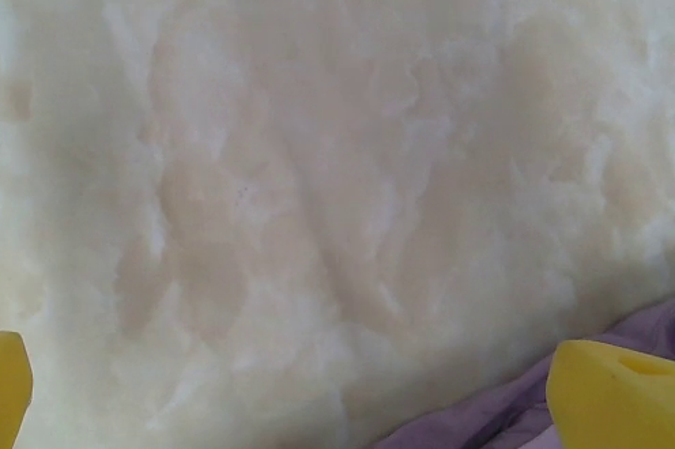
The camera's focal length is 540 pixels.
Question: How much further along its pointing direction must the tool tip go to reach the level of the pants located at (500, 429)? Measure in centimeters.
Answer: 6.5 cm

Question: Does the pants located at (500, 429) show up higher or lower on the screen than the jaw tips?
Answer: Lower

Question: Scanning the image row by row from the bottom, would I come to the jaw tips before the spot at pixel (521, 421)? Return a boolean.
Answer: False

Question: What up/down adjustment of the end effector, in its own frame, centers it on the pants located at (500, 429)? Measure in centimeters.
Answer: Down: 10.1 cm

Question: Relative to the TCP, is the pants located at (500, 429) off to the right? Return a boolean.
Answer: True

